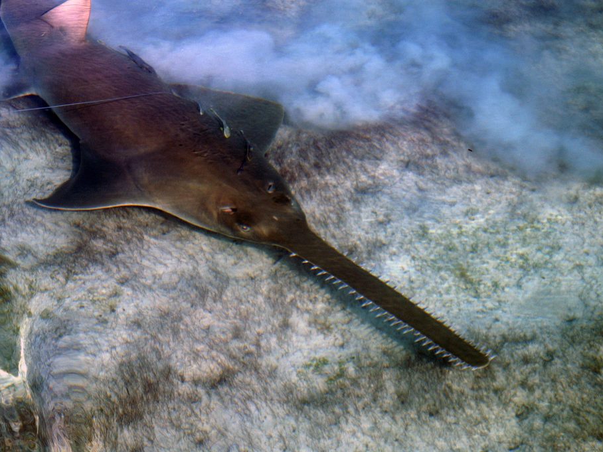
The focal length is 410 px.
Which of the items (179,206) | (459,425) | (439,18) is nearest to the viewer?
(459,425)

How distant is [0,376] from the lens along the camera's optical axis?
2483mm

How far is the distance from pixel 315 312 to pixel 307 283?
0.72 feet

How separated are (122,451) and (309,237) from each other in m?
1.61

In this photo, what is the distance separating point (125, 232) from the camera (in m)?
3.04

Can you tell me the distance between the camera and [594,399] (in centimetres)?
237

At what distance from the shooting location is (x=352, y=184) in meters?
3.46

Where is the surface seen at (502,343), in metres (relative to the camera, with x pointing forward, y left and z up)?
(2.60, -1.24, -0.73)

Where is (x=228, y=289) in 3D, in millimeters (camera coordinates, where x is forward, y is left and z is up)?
(2846, 506, -442)

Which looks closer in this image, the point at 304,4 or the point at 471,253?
the point at 471,253

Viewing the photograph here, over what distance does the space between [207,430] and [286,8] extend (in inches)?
204

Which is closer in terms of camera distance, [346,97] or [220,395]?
[220,395]

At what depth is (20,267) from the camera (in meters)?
2.77

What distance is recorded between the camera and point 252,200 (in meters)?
2.87

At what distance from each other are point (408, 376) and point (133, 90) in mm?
3044

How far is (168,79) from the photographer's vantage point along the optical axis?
4.48 metres

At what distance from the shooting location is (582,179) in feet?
11.3

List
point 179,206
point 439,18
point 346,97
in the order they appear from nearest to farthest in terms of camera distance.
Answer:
point 179,206
point 346,97
point 439,18

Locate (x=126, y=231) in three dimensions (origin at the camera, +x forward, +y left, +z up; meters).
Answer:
(3.05, 1.31, -0.04)

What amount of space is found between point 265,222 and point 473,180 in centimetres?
183

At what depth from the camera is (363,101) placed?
4.20 metres

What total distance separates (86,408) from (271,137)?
94.9 inches

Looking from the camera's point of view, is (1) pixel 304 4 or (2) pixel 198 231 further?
(1) pixel 304 4
